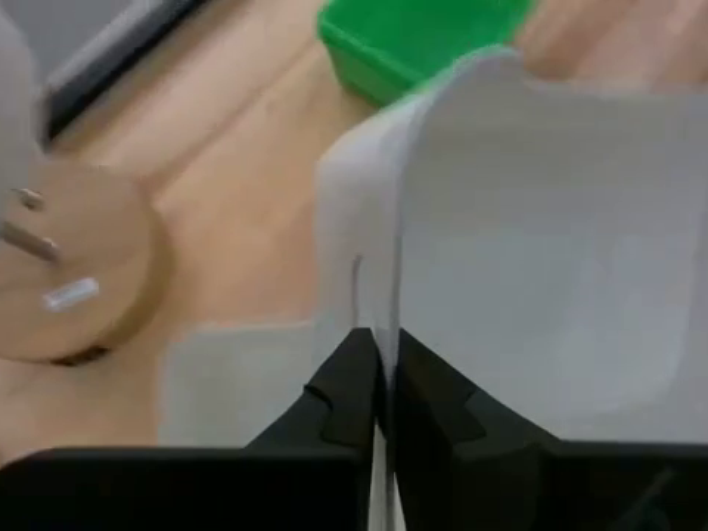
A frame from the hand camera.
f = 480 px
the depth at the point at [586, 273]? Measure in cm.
about 19.9 cm
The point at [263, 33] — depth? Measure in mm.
about 383 mm
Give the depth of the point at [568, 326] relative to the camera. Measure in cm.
about 19.9 cm
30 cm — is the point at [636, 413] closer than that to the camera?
yep
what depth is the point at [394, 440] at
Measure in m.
about 0.086 m
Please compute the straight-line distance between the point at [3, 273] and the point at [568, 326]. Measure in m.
about 0.315 m
